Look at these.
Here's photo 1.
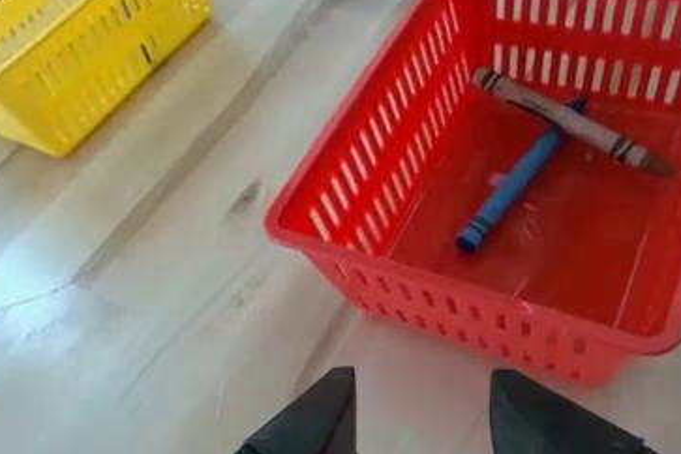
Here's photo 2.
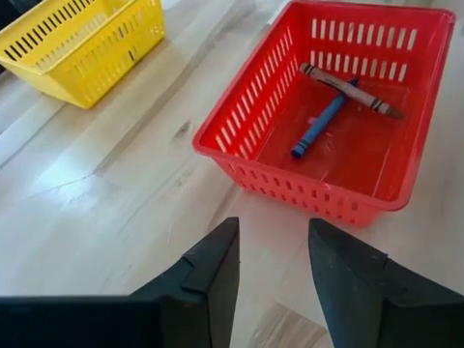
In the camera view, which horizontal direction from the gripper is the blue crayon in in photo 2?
Right
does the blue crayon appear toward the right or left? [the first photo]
Right
